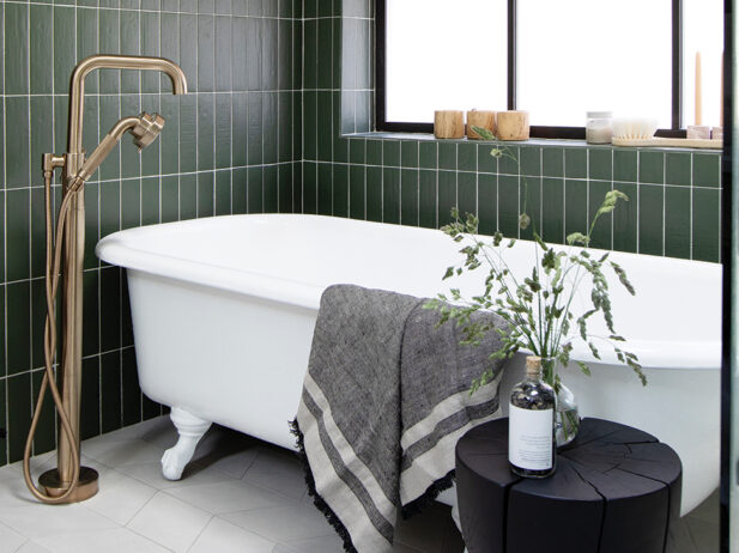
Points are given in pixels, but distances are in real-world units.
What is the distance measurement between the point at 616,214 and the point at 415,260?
25.7 inches

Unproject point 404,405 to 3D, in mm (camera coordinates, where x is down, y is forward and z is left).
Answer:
(278, 2088, -75)

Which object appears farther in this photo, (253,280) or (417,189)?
(417,189)

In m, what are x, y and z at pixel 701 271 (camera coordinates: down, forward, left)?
(-0.01, 2.53, -0.87)

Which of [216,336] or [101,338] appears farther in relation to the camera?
[101,338]

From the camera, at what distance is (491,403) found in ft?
6.48

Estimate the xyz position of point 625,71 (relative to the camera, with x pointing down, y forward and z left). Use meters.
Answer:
(-0.68, 3.20, -0.85)

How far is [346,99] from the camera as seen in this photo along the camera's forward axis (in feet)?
12.2

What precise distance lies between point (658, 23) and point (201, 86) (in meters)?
1.54

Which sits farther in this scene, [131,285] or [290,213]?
[290,213]

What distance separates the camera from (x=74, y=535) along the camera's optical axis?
2.47 meters

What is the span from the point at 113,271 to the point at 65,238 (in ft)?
1.70

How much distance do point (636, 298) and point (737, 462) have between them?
212cm

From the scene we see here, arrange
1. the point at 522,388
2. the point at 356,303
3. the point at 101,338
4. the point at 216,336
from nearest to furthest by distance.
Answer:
the point at 522,388 < the point at 356,303 < the point at 216,336 < the point at 101,338

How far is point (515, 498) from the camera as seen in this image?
1.61 m

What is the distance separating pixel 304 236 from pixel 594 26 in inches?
47.8

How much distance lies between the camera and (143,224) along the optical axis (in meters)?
3.24

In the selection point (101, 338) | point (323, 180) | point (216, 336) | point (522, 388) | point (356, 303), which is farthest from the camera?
point (323, 180)

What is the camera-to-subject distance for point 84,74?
261 centimetres

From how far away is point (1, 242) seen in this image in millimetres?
2830

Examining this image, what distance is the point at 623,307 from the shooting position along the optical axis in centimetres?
276

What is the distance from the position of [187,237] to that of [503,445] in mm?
1678

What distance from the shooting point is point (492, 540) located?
167 cm
